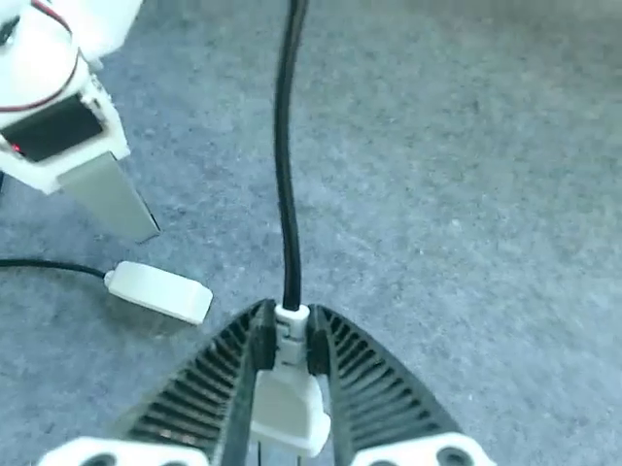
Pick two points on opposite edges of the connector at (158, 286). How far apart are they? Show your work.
Physical size ≈ 2.0 cm
Edges: (150, 310), (164, 271)
Size in the image = √((164 - 150)² + (310 - 271)²) = 41 px
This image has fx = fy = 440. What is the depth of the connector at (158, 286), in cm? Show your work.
Distance from the camera = focal length × physical size / size in the image = 440 × 2.0 / 41 = 21.5 cm
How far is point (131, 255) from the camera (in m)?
0.262
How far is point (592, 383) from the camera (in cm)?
25.3
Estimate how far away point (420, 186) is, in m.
0.291
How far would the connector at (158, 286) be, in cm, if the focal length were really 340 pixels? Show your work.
Distance from the camera = focal length × physical size / size in the image = 340 × 2.0 / 41 = 16.6 cm
